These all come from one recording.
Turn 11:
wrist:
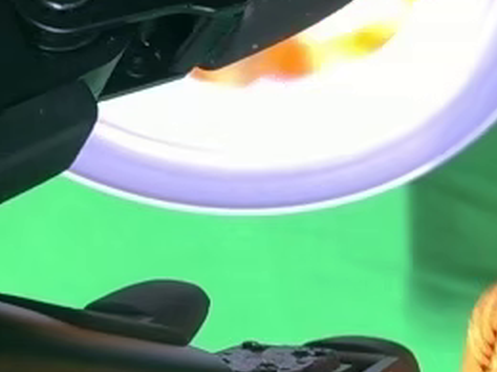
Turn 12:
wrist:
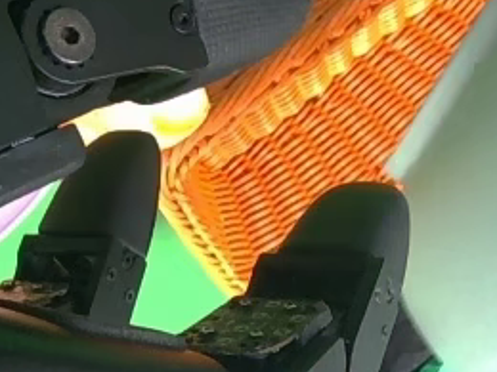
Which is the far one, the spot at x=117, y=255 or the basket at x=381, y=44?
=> basket at x=381, y=44
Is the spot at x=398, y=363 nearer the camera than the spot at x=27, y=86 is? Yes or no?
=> No.
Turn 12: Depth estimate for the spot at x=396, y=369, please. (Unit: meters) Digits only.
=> 0.934
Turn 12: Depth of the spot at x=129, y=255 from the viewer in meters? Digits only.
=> 0.139
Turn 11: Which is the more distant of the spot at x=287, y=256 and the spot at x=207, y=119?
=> spot at x=287, y=256
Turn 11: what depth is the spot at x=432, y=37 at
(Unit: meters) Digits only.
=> 0.225
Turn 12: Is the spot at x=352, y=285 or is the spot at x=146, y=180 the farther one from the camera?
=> spot at x=146, y=180
